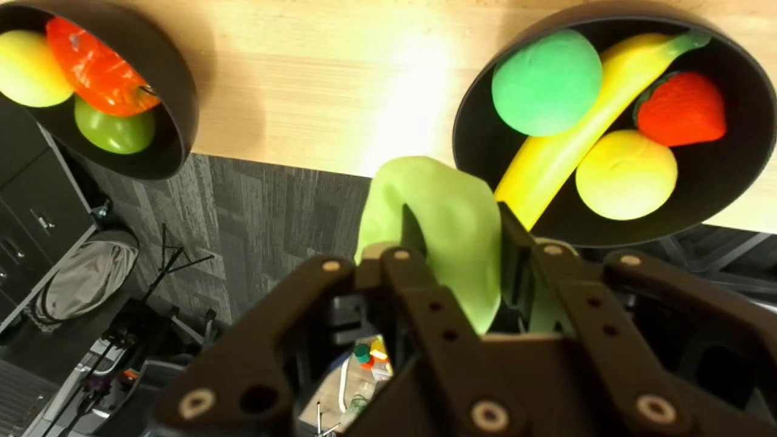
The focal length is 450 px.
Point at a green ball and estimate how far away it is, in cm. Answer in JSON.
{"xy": [546, 82], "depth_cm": 25.0}
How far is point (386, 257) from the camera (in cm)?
12.6
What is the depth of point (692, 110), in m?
0.263
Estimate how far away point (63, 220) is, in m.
1.810
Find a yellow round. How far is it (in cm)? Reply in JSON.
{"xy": [627, 169], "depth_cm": 28.6}
